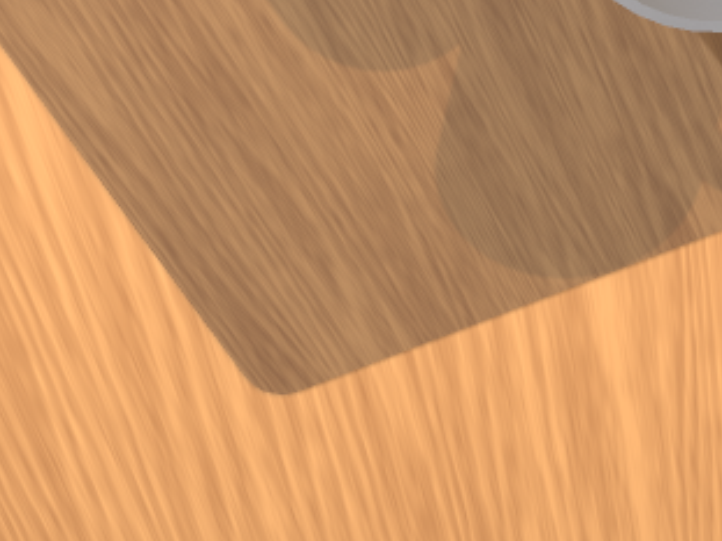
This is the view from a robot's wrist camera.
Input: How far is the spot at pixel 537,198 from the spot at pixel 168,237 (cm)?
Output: 13.3 cm
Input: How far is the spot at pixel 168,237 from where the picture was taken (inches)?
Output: It's about 19.4 in away.
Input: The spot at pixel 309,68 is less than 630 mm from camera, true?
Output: Yes.
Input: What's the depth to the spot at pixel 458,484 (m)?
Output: The spot at pixel 458,484 sits about 0.558 m away.
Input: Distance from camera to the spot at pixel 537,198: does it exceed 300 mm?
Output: Yes.
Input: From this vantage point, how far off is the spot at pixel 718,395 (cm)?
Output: Around 52.4 cm.
